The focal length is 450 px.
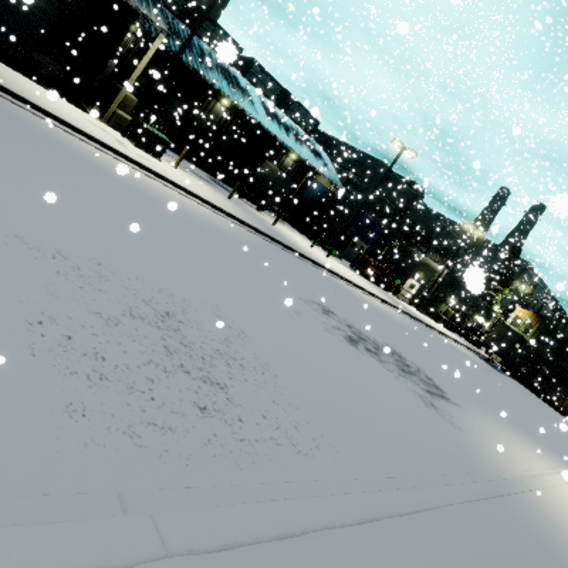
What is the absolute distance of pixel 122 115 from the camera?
23.8 metres

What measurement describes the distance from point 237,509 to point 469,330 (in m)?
52.3

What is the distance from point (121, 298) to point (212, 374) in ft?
5.75

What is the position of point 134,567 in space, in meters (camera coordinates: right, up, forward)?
(-0.89, -1.70, 3.10)

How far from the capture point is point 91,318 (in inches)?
235

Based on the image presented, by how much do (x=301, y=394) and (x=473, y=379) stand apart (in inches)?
798

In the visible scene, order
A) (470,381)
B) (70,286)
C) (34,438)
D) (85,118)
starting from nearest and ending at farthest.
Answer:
(34,438)
(70,286)
(85,118)
(470,381)

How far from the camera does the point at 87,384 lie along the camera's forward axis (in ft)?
15.8

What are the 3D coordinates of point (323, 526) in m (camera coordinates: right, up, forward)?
(0.40, -2.25, 4.53)

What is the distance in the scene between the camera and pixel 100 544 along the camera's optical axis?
10.0 ft

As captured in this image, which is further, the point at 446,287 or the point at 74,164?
the point at 446,287

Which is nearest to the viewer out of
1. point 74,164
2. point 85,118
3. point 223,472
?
point 223,472

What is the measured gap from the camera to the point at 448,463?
946cm

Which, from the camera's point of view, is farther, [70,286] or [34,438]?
[70,286]

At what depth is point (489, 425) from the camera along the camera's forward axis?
1600cm

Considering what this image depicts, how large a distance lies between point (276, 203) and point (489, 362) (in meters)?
28.1

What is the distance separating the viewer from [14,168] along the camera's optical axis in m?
9.18

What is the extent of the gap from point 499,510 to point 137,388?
6625 millimetres

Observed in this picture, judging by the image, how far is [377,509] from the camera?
5401mm

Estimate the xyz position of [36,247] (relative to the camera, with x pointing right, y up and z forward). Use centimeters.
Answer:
(-342, 55, 676)

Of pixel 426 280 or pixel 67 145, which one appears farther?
pixel 426 280

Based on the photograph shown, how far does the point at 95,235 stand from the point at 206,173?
26.9m

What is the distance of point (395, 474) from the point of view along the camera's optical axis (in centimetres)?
739
